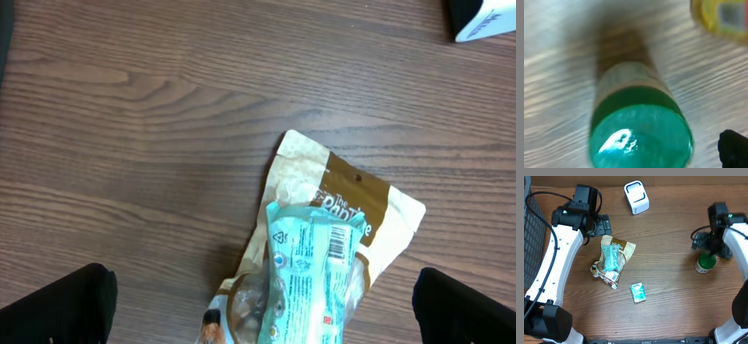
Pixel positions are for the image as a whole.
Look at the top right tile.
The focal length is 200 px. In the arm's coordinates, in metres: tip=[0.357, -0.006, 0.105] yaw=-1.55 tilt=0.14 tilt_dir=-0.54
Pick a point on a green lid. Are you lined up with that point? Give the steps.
Green lid: pixel (639, 135)
Where the gripper would land: (618, 114)
Error right in the picture ≈ 0.012 m
Error up in the picture ≈ -0.013 m
Picture right, in the arm's axes = (cos(yaw), sin(yaw)) = (cos(-1.55), sin(-1.55)) = (0.021, -1.000)
Picture up, in the arm's axes = (-sin(yaw), cos(yaw)) = (1.000, 0.021)
Move = error right * picture right + error up * picture up = 0.012 * (0.021, -1.000) + (-0.013) * (1.000, 0.021) = (-0.013, -0.012) m
Goal = tip + move = (0.357, -0.006) + (-0.013, -0.012) = (0.344, -0.018) m
Distance to move = sqrt((-0.013)^2 + (-0.012)^2) = 0.018 m
Lined up (within 0.02 m)? 0.018 < 0.02, so yes
